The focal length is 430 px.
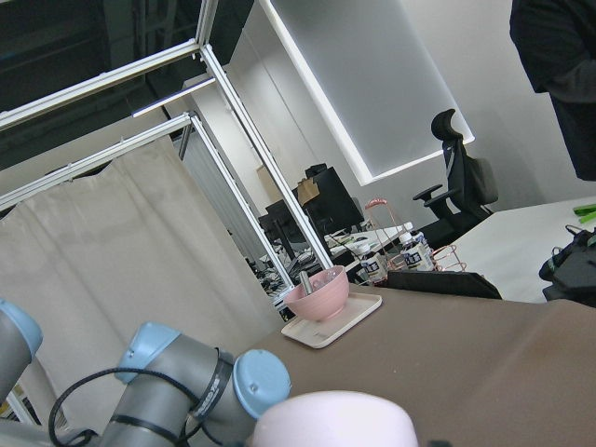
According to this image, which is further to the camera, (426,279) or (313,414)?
(426,279)

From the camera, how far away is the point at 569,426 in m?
0.451

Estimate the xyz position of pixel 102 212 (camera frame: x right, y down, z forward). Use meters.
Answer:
(-0.828, -0.040, 1.817)

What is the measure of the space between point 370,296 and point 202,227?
1000 millimetres

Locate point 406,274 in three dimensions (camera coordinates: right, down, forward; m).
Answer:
(0.264, 0.128, 1.060)

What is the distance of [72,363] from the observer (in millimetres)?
1700

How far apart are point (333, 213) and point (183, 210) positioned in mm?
788

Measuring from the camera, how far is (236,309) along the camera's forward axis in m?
1.894

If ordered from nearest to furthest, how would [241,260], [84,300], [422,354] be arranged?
[422,354]
[84,300]
[241,260]

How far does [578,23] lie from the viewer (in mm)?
1160

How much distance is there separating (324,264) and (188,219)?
76.3 cm

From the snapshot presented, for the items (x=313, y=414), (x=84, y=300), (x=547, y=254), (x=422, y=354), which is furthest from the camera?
(x=84, y=300)

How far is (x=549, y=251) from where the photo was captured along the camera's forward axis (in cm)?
110.1

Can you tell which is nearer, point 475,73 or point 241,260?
point 241,260

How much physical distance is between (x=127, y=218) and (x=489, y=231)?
4.718 ft

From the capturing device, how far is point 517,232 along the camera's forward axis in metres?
1.349

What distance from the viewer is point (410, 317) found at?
920 millimetres

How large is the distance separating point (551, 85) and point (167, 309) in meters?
1.608

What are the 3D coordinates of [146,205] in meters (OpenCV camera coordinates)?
(-0.660, -0.073, 1.864)

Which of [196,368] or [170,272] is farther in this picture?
[170,272]

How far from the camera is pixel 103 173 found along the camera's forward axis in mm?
1843

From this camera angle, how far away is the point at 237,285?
1916 millimetres

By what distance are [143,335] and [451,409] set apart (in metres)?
0.407
